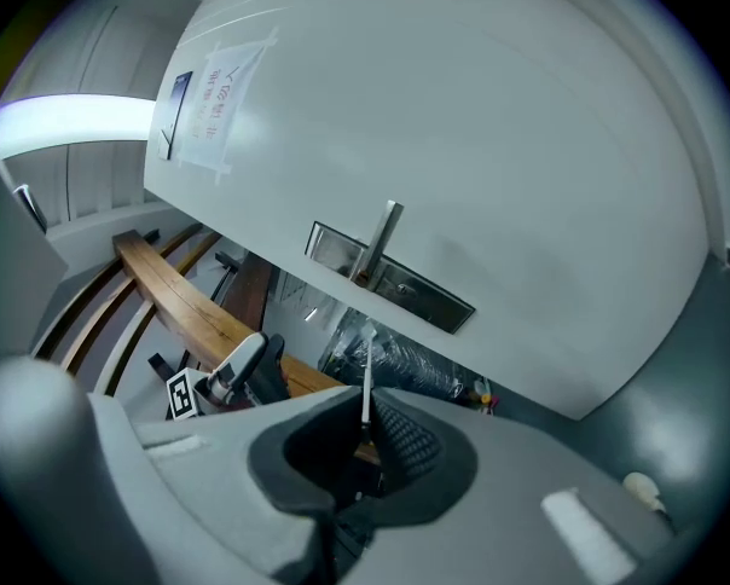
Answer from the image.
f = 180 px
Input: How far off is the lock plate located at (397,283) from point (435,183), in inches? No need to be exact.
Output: 7
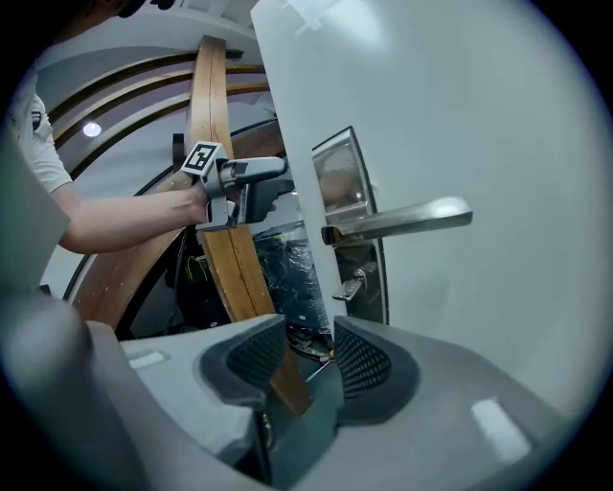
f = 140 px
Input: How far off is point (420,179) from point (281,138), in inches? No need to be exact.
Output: 38
